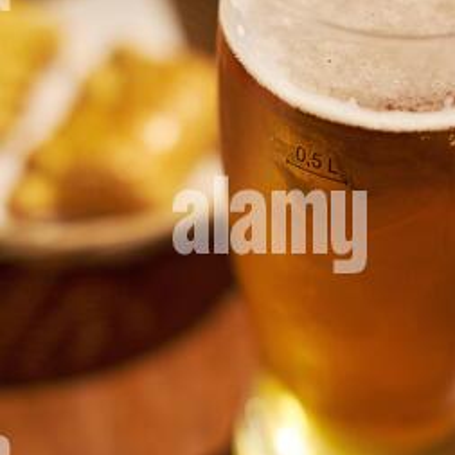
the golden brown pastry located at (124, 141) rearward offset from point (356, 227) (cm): 17.7
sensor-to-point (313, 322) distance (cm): 48.6
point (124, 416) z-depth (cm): 56.4
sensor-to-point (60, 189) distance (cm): 63.1
